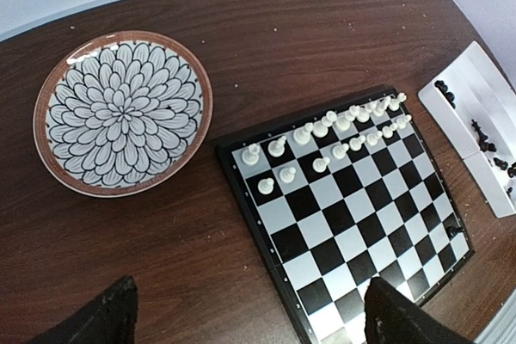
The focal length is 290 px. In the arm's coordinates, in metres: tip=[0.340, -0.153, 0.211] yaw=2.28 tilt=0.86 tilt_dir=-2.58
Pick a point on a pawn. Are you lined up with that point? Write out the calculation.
Pawn: pixel (277, 148)
Spot straight below the gripper: (219, 277)
Gap right in the picture ~ 0.052 m
Gap up in the picture ~ 0.129 m
Picture right, in the arm's axes = (cos(yaw), sin(yaw)) = (cos(2.28), sin(2.28)) = (-0.651, 0.759)
Picture up, in the arm's axes = (-sin(yaw), cos(yaw)) = (-0.759, -0.651)
Move = gap right * picture right + gap up * picture up = 0.052 * (-0.651, 0.759) + 0.129 * (-0.759, -0.651) = (-0.132, -0.045) m
Goal = tip + move = (0.340, -0.153) + (-0.132, -0.045) = (0.208, -0.198) m
Length of the move = sqrt((-0.132)**2 + (-0.045)**2) = 0.139 m
Lined up (within 0.02 m)? 0.139 >= 0.02, so no
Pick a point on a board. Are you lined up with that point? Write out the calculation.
Board: pixel (363, 219)
Spot straight below the gripper: (219, 277)
Gap right in the picture ~ 0.159 m
Gap up in the picture ~ 0.060 m
Picture right, in the arm's axes = (cos(yaw), sin(yaw)) = (cos(2.28), sin(2.28)) = (-0.651, 0.759)
Picture up, in the arm's axes = (-sin(yaw), cos(yaw)) = (-0.759, -0.651)
Move = gap right * picture right + gap up * picture up = 0.159 * (-0.651, 0.759) + 0.060 * (-0.759, -0.651) = (-0.149, 0.082) m
Goal = tip + move = (0.340, -0.153) + (-0.149, 0.082) = (0.191, -0.071) m
Length of the move = sqrt((-0.149)**2 + 0.082**2) = 0.170 m
Lined up (within 0.02 m)? 0.170 >= 0.02, so no
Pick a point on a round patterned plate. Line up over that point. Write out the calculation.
Round patterned plate: pixel (122, 116)
Spot straight below the gripper: (219, 277)
Gap right in the picture ~ -0.120 m
Gap up in the picture ~ 0.166 m
Picture right, in the arm's axes = (cos(yaw), sin(yaw)) = (cos(2.28), sin(2.28)) = (-0.651, 0.759)
Picture up, in the arm's axes = (-sin(yaw), cos(yaw)) = (-0.759, -0.651)
Move = gap right * picture right + gap up * picture up = -0.120 * (-0.651, 0.759) + 0.166 * (-0.759, -0.651) = (-0.048, -0.199) m
Goal = tip + move = (0.340, -0.153) + (-0.048, -0.199) = (0.292, -0.352) m
Length of the move = sqrt((-0.048)**2 + (-0.199)**2) = 0.205 m
Lined up before moving (within 0.02 m)? 0.205 >= 0.02, so no
